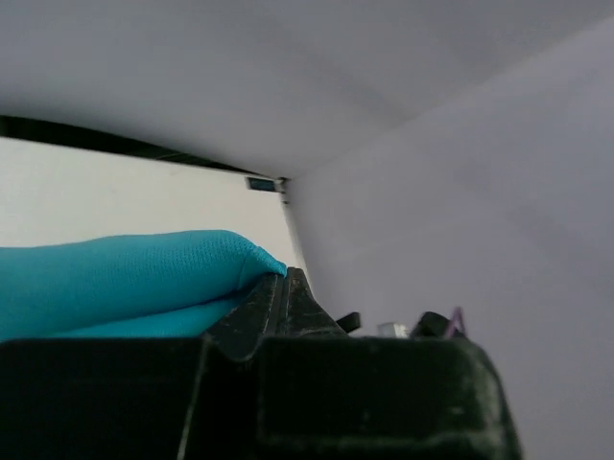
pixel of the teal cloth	(125, 278)
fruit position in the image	not in this picture
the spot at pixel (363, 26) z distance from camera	540 mm
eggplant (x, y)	no eggplant in this image
